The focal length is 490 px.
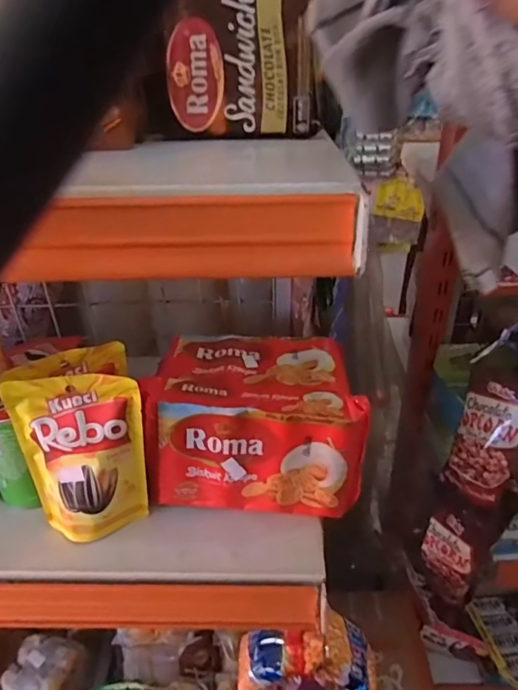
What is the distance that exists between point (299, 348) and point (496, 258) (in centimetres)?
26.0

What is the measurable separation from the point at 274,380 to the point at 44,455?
20.2 cm

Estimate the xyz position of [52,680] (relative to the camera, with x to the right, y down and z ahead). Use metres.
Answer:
(-0.230, 0.376, 0.532)

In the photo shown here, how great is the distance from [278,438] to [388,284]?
0.860 m

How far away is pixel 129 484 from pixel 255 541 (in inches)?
4.51

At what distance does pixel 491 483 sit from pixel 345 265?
0.401 meters

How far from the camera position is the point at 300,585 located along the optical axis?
374 mm

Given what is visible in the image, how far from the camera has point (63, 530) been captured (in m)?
0.406

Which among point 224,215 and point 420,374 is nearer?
point 224,215

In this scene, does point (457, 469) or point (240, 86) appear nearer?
point (240, 86)

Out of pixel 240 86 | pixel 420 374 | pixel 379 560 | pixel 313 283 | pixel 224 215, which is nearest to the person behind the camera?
pixel 224 215

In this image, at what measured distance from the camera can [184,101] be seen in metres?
0.341

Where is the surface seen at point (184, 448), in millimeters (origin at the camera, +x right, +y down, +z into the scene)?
(-62, 87, 404)

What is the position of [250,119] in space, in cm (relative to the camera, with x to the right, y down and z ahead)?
(-0.5, -15.2, 34.1)

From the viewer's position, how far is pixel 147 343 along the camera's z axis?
2.304ft

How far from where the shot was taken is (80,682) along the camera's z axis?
56.2 cm

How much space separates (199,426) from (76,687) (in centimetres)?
40.6

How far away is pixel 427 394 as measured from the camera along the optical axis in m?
0.837

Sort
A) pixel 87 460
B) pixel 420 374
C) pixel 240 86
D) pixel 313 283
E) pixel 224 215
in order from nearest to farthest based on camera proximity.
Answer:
pixel 224 215 → pixel 240 86 → pixel 87 460 → pixel 313 283 → pixel 420 374

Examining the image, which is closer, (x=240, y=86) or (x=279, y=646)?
(x=240, y=86)

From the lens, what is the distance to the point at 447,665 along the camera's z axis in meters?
0.838

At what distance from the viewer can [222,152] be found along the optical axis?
1.144ft

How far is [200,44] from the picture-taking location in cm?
33.4
